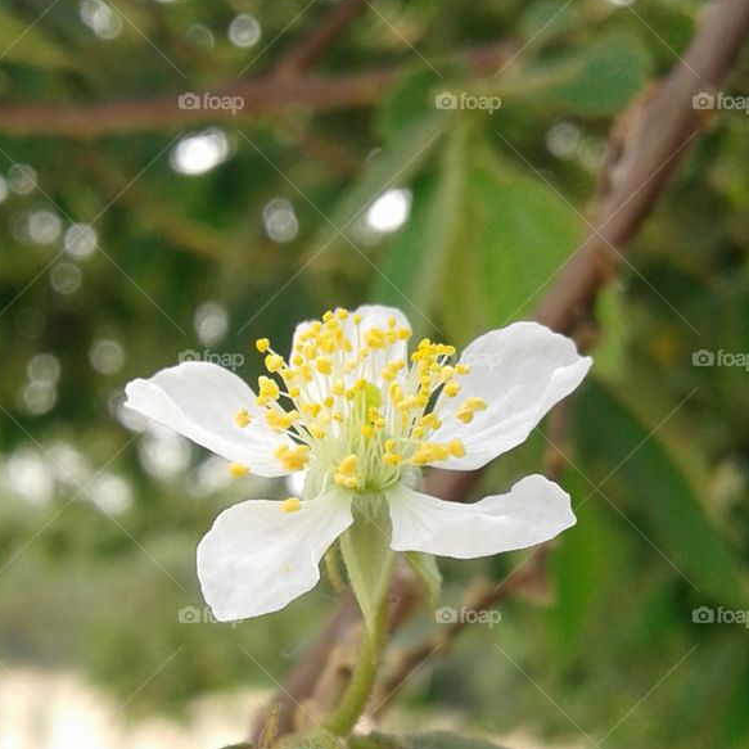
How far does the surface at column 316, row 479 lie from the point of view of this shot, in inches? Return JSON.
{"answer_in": 4.5}

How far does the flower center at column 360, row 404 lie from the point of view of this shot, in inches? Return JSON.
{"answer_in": 4.5}

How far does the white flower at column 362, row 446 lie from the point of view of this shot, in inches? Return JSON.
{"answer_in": 4.5}

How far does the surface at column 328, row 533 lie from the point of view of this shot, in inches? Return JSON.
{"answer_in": 4.3}

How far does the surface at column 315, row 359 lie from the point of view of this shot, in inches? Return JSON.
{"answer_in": 4.7}

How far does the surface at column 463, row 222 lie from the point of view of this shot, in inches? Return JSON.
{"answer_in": 6.8}

